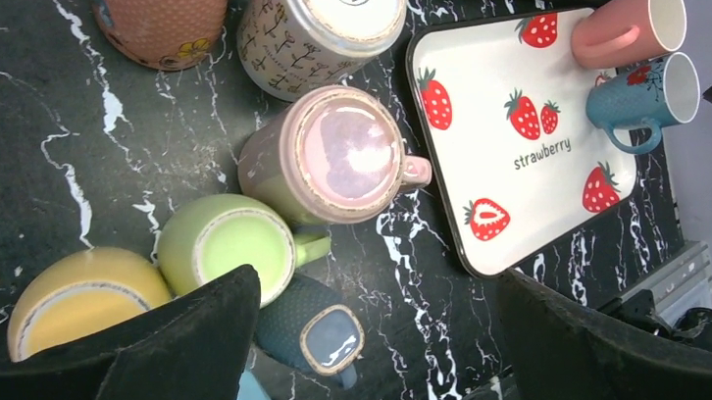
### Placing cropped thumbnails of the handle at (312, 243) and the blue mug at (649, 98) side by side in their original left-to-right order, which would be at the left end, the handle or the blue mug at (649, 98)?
The handle.

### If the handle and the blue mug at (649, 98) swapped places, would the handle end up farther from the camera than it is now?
Yes.

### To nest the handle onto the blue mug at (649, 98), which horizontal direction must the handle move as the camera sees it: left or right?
Right.

